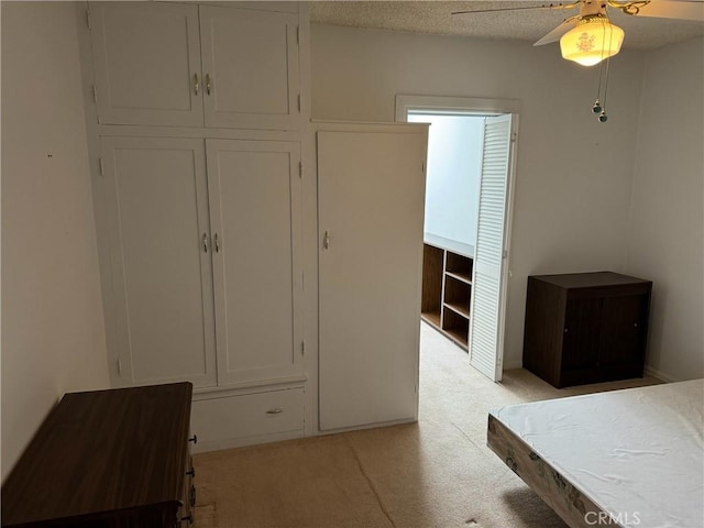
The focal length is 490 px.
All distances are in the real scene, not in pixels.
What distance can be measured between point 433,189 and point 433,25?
2461 millimetres

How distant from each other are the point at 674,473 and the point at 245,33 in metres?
2.70

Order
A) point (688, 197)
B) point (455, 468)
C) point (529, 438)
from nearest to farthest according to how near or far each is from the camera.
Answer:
point (529, 438) < point (455, 468) < point (688, 197)

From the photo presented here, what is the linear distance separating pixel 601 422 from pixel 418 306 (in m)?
1.13

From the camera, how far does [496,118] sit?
3.58 meters

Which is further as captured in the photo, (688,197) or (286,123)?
(688,197)

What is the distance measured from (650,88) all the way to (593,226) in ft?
3.62

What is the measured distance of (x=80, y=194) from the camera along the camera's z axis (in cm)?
211

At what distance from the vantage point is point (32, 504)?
1.18m

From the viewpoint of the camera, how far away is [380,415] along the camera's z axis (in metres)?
3.00

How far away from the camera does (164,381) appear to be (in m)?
2.57

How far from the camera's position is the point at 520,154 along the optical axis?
3633 mm

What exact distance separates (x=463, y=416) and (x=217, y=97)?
2414 millimetres

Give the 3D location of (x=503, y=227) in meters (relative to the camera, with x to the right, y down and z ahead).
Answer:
(1.11, -0.27, 3.58)

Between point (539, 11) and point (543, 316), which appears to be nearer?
point (539, 11)

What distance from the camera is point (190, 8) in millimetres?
2299

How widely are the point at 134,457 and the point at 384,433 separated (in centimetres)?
182

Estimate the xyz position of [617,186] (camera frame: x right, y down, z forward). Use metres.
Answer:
(2.13, -0.62, 3.89)

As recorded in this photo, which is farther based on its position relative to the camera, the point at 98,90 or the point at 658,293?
the point at 658,293

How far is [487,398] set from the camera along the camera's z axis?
3420mm

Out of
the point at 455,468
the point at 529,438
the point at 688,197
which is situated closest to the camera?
the point at 529,438

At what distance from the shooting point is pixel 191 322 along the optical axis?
2.56 m

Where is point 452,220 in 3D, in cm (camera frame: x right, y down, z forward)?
(104, -45, 504)
